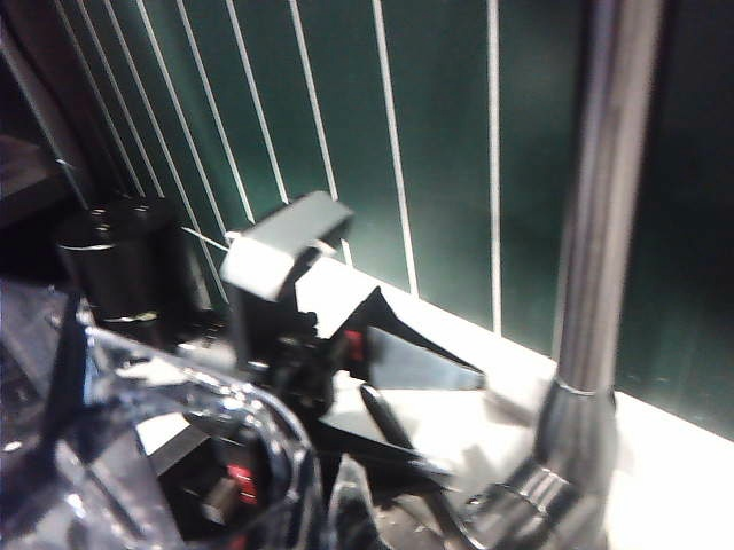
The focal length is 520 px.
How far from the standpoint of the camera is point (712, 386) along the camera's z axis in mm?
273

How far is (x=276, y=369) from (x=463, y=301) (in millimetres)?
166

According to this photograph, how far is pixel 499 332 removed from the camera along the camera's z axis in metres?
0.371

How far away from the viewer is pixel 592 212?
17.2 cm

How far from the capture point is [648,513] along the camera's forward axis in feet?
1.031

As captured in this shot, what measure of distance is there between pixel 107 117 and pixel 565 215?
0.708 metres

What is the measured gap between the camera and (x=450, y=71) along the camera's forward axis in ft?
0.945

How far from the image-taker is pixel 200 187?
614 millimetres

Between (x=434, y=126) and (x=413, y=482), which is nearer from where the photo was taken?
(x=413, y=482)

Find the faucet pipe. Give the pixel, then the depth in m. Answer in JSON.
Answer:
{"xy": [602, 229], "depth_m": 0.173}

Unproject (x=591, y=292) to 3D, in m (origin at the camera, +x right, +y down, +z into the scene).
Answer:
(0.078, 0.007, 0.189)

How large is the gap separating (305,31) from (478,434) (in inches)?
12.07

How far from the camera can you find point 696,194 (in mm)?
230

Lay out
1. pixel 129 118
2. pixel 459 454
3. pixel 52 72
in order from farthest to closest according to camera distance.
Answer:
pixel 52 72, pixel 129 118, pixel 459 454

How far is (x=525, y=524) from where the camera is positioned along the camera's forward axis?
231mm

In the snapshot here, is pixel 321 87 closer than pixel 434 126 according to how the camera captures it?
No

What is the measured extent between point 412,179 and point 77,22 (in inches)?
20.53

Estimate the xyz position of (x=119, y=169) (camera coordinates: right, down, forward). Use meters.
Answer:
(-0.381, -0.157, 0.787)
